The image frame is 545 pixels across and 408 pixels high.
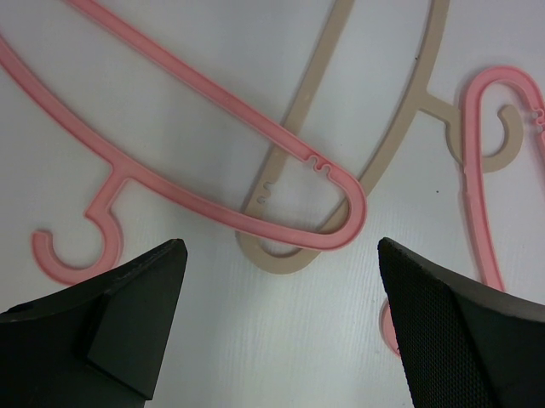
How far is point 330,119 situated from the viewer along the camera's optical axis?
0.318 metres

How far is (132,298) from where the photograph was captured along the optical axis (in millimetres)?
103

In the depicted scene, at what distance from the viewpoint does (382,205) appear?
32.3 centimetres

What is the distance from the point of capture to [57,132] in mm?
297

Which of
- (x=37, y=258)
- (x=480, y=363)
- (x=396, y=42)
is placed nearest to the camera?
(x=480, y=363)

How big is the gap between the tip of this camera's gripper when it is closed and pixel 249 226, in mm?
160

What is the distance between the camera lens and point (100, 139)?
298 mm

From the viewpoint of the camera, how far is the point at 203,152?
12.13 inches

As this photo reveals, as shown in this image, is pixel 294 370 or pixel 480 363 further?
pixel 294 370

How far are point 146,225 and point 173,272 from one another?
0.603 feet

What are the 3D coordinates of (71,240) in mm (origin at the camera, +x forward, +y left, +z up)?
(299, 187, -33)

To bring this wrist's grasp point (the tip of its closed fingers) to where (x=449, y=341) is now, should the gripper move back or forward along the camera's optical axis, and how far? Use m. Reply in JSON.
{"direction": "back", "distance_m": 0.063}

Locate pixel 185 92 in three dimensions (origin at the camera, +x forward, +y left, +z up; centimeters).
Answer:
(30.6, 8.5, 10.4)

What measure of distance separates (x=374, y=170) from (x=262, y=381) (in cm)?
22.9

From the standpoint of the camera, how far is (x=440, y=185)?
12.90 inches

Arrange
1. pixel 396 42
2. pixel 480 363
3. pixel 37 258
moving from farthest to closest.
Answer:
pixel 396 42, pixel 37 258, pixel 480 363

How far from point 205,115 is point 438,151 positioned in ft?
0.750

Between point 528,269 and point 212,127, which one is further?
point 528,269

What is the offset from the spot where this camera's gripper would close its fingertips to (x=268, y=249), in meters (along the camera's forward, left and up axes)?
(0.165, 0.009, -0.023)

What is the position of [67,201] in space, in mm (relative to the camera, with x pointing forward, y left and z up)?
(298, 189, 3)

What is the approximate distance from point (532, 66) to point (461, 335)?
1.228ft

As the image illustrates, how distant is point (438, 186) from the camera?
1.075 feet

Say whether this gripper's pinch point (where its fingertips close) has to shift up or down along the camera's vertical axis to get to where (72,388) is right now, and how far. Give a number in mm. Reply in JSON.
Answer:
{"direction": "down", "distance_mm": 23}

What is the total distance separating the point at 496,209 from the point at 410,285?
0.284m

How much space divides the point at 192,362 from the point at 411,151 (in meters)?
0.292

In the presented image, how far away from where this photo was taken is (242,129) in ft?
1.019
